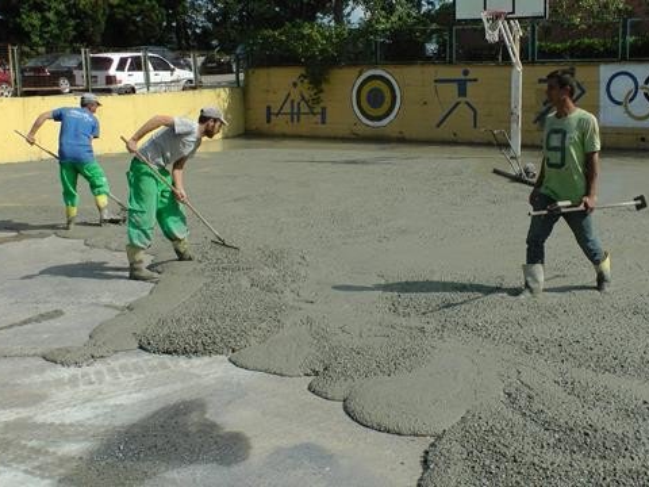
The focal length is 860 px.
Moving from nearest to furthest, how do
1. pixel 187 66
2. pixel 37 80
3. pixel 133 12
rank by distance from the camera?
pixel 37 80
pixel 187 66
pixel 133 12

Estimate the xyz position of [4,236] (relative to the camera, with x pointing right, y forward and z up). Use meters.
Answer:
(-3.55, 9.62, 0.08)

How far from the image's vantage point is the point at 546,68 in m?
19.0

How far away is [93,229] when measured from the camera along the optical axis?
980 cm

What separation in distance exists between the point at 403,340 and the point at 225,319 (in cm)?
132

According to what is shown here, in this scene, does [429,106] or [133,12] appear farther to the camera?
[133,12]

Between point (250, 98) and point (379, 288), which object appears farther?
point (250, 98)

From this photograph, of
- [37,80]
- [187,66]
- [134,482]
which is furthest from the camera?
[187,66]

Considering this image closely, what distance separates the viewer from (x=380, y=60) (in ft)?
70.1

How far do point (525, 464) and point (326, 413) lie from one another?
3.91 ft

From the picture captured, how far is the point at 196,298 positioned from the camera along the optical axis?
668 centimetres

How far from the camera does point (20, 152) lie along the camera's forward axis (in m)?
17.0

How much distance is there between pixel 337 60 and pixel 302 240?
45.6 feet

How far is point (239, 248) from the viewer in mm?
8242

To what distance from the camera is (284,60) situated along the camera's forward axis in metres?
22.7

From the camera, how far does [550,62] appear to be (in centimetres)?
1903

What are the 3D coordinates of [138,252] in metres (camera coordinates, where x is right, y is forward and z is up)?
(-1.58, 7.33, -0.07)

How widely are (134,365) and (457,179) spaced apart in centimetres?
856

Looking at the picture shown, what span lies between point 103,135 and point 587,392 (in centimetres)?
1560

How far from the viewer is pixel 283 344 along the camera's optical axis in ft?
18.6

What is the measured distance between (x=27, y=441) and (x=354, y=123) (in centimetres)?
1792

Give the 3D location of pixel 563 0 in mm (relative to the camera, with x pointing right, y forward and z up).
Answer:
(5943, 21111, 6045)

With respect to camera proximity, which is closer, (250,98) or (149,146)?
(149,146)
